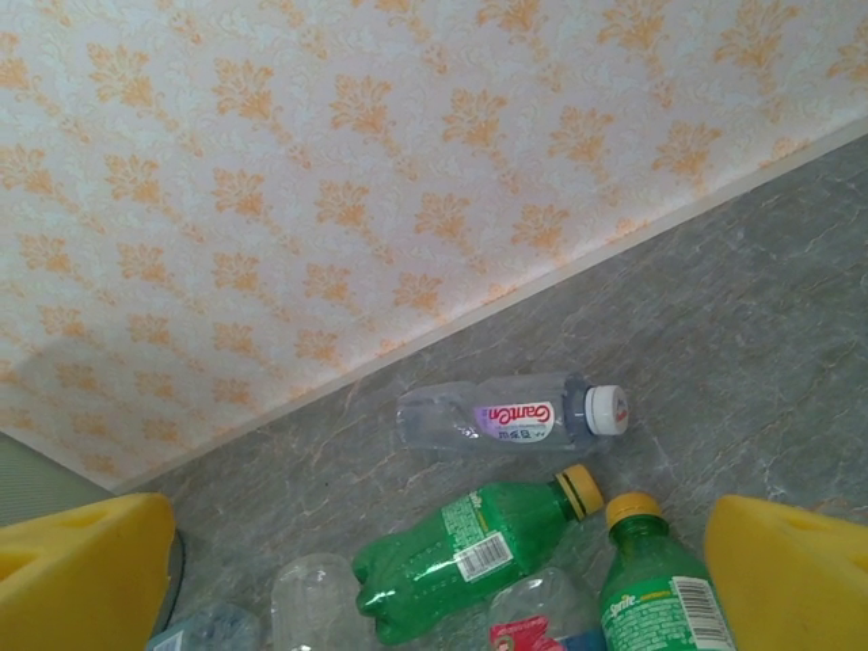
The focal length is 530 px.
To make the green bottle at (468, 549) bump the Sprite bottle at (658, 590) by a sideways shove, should the shove go leftward or rightward, as the camera sees it? rightward
If you cropped inward from the right edge of this photo, which would be cut off first, the Sprite bottle at (658, 590) or the green bottle at (468, 549)? the Sprite bottle
